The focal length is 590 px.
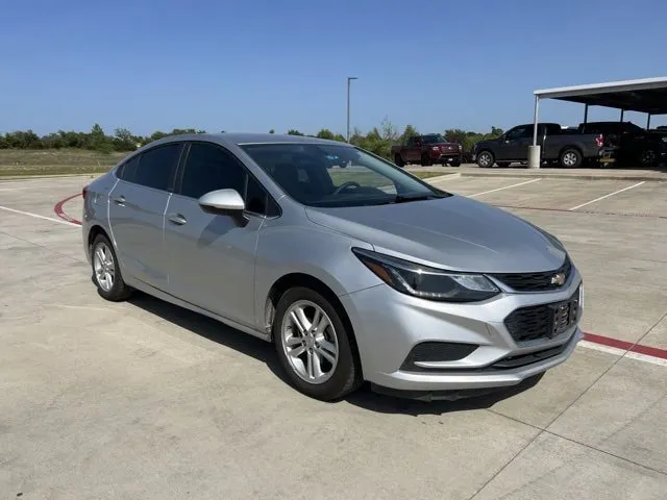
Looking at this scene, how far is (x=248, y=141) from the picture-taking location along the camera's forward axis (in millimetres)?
4523

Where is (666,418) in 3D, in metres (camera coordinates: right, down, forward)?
(1.91, 0.97, 3.40)

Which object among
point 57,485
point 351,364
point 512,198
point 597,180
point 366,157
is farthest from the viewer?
point 597,180

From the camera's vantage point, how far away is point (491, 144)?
26156mm

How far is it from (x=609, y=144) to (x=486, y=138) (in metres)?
23.6

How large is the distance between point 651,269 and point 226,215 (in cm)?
534

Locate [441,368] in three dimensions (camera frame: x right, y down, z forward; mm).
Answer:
(574, 629, 3152)

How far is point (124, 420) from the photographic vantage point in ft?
11.1

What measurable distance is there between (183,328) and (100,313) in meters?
0.98

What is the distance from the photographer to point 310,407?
3.53m

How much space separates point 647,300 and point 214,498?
15.4 feet

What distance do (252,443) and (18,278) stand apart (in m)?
4.74

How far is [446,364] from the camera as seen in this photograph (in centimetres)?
314

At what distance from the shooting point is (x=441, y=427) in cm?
331

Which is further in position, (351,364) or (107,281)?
(107,281)

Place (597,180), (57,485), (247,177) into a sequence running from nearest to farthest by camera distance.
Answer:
(57,485)
(247,177)
(597,180)

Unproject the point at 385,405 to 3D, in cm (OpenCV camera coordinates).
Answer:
(31, 94, 358)

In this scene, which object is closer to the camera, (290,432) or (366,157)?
(290,432)

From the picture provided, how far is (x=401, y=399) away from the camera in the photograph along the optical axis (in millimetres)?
3674

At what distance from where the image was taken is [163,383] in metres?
3.87

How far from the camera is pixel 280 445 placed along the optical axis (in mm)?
3111

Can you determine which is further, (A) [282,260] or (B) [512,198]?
(B) [512,198]

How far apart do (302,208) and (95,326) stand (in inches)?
93.7
